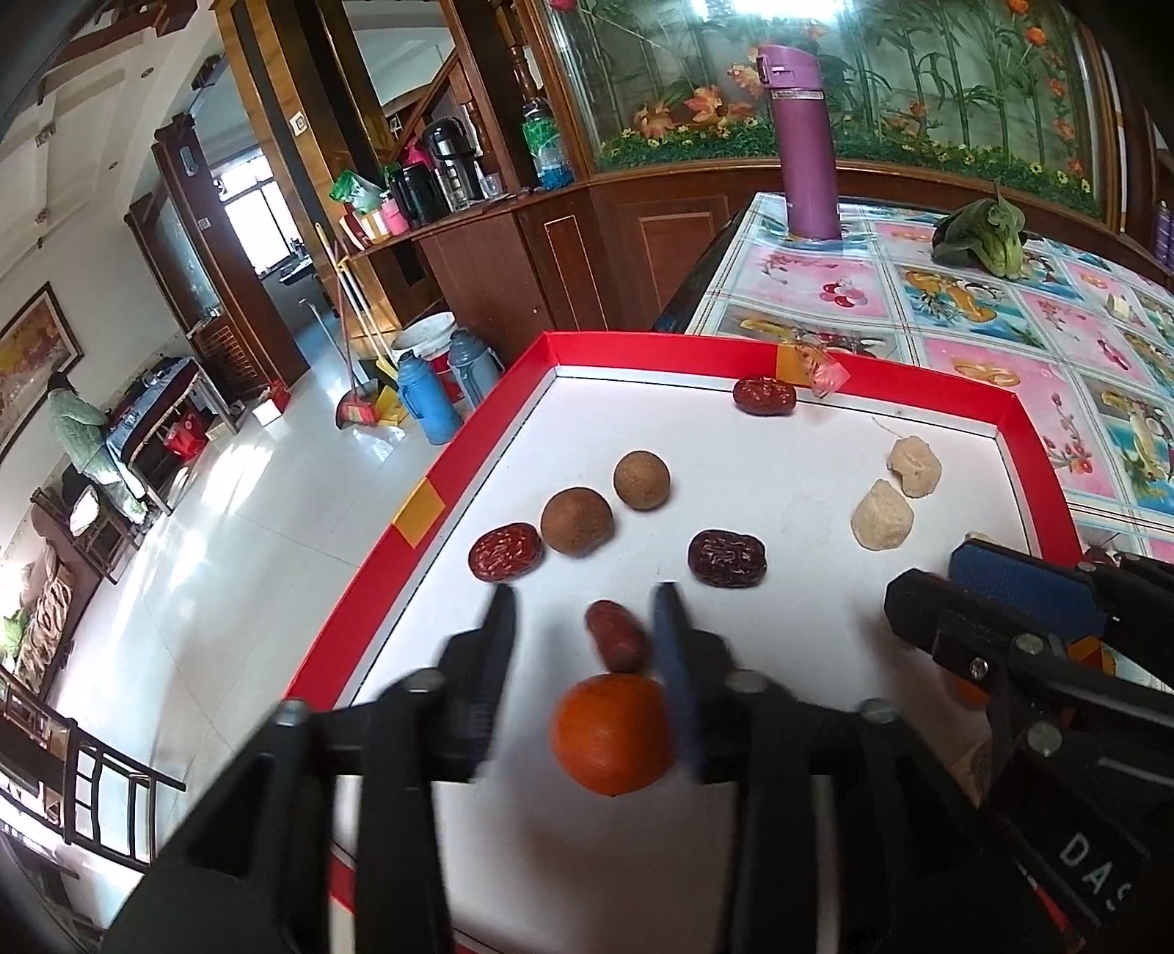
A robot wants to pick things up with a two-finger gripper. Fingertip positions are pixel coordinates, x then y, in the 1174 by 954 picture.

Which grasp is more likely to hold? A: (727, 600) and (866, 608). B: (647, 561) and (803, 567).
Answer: B

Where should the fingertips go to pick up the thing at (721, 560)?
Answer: [[723, 524], [728, 617]]

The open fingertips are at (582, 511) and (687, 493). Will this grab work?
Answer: No

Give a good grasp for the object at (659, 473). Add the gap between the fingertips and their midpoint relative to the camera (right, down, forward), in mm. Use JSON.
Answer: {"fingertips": [[602, 459], [690, 540]], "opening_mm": 57, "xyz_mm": [24, 5, 175]}

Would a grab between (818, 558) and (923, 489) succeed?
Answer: No

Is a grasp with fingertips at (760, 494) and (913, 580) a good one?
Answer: No

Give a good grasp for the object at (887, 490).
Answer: [[831, 500], [930, 553]]

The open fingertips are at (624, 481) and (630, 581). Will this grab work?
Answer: No

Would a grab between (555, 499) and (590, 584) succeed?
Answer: Yes

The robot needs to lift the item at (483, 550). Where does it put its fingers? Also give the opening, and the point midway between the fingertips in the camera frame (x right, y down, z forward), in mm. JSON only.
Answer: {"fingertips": [[532, 512], [556, 589]], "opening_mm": 38, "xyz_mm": [-14, 24, 167]}

